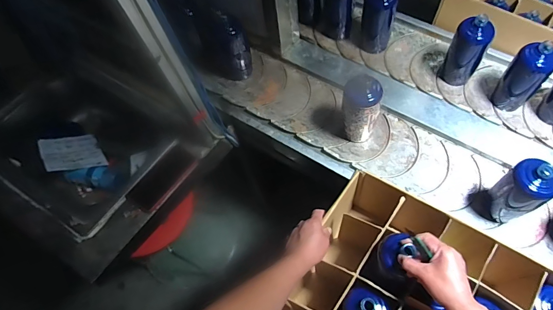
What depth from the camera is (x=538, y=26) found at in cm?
80.6

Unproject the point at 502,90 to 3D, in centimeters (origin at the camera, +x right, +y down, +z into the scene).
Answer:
(56.9, -16.3, 82.5)

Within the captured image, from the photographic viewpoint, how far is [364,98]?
2.327 feet

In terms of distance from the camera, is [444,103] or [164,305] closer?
[444,103]

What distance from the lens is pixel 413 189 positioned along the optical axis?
2.459 ft

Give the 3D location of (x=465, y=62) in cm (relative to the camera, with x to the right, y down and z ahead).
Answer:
(47.1, -23.0, 82.4)

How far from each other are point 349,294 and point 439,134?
451mm

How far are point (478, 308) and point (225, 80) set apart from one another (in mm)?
763

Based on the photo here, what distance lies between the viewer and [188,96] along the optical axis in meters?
0.715

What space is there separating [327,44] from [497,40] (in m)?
0.489

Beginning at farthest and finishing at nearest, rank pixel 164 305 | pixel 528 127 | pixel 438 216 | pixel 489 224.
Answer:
pixel 164 305 > pixel 528 127 > pixel 489 224 > pixel 438 216

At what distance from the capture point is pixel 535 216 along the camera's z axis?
69.6cm

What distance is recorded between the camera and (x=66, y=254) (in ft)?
2.604

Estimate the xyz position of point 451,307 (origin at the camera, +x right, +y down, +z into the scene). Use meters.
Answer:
(0.247, 0.215, 0.465)

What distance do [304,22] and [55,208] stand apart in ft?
2.580

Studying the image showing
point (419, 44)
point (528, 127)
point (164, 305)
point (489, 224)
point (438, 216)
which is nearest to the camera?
point (438, 216)

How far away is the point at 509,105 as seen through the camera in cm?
82.4

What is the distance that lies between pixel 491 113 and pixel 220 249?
1.093m

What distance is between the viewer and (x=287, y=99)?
0.906 meters

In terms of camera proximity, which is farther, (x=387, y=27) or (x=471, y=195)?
(x=387, y=27)

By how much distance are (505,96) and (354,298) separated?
63.9 centimetres

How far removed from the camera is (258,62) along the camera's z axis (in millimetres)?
971

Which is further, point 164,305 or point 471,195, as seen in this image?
point 164,305
